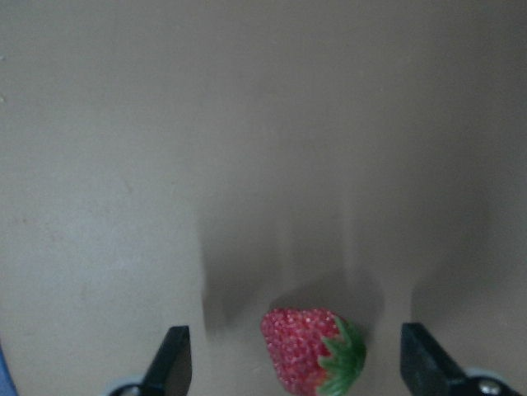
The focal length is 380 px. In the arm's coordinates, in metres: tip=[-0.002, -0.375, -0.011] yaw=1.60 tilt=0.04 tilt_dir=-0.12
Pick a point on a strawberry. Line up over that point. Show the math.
Strawberry: pixel (317, 351)
Spot straight below the gripper: (293, 337)
Error right in the picture ≈ 0.007 m
Error up in the picture ≈ 0.007 m (as if seen from straight overhead; perspective puts the point's pixel below the landing spot)
Picture right, in the arm's axes = (cos(yaw), sin(yaw)) = (cos(1.60), sin(1.60)) = (-0.029, 1.000)
Picture up, in the arm's axes = (-sin(yaw), cos(yaw)) = (-1.000, -0.029)
Move = error right * picture right + error up * picture up = 0.007 * (-0.029, 1.000) + 0.007 * (-1.000, -0.029) = (-0.007, 0.007) m
Goal = tip + move = (-0.002, -0.375) + (-0.007, 0.007) = (-0.009, -0.368) m
Length of the move = sqrt((-0.007)^2 + 0.007^2) = 0.010 m
Lined up before moving (within 0.02 m)? 0.010 < 0.02, so yes
